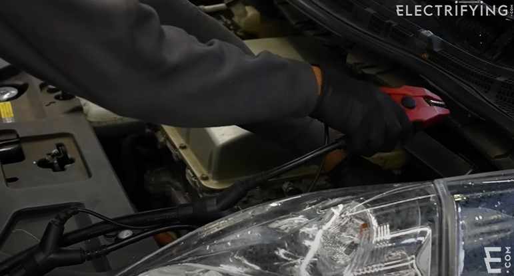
- the black electrical cable at [269, 174] distance from the surface at [305, 105]: 0.4 ft
- the black electrical cable at [269, 174] distance to camera: 4.6 ft
- the black glove at [361, 113] distance from lens: 4.7 ft
- the black wire at [137, 239]–the black glove at [361, 113] distance: 1.2 ft
